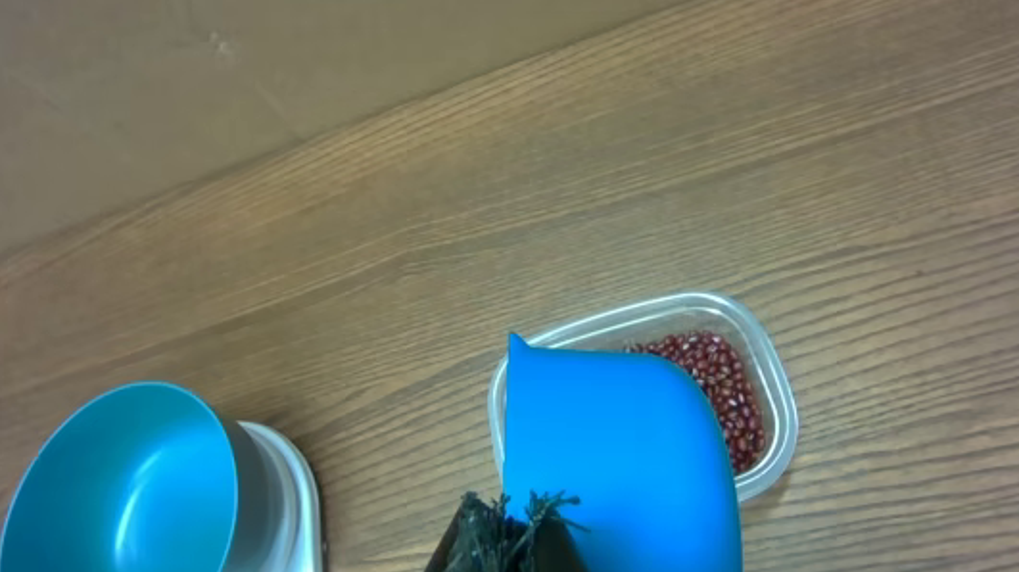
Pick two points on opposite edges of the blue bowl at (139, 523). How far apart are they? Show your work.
Actual span ≈ 16.7 cm
Edge pixels: (6, 519), (269, 519)
Span in the image = 269 − 6 = 263 px
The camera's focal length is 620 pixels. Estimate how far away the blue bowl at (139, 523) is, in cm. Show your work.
Depth = focal length × actual span ÷ span in the image = 620 × 16.7 ÷ 263 = 39.4 cm
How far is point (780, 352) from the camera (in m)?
0.40
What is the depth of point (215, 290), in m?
0.54
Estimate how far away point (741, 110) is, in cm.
46.8
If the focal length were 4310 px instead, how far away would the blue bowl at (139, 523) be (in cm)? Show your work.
Depth = focal length × actual span ÷ span in the image = 4310 × 16.7 ÷ 263 = 273.7 cm
